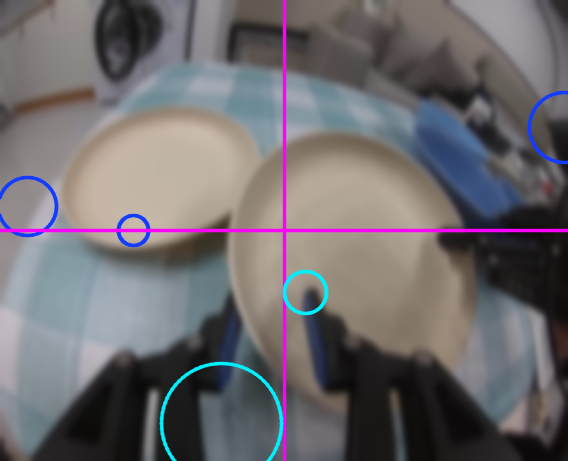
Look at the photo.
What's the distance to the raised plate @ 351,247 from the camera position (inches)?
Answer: 6.5 in from the camera.
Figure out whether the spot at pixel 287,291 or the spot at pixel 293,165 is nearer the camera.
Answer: That would be the spot at pixel 287,291.
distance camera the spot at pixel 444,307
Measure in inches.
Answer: Close to 6.0 in.
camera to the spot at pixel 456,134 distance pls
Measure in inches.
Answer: Approximately 14.9 in.
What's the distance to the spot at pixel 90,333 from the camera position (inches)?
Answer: That's 4.6 in.
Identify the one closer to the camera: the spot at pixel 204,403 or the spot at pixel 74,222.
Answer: The spot at pixel 204,403, I think.
